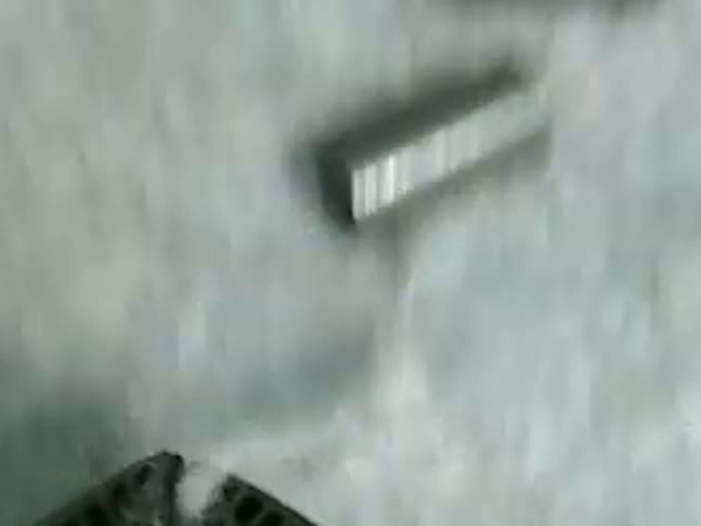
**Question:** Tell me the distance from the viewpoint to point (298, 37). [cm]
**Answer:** about 16.7 centimeters

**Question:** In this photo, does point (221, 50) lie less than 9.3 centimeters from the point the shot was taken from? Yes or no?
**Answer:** no

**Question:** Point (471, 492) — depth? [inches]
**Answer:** about 5.7 inches

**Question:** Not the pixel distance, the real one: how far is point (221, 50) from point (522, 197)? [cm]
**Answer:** about 5.6 centimeters

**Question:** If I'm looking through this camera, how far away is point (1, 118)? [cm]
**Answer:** about 15.9 centimeters

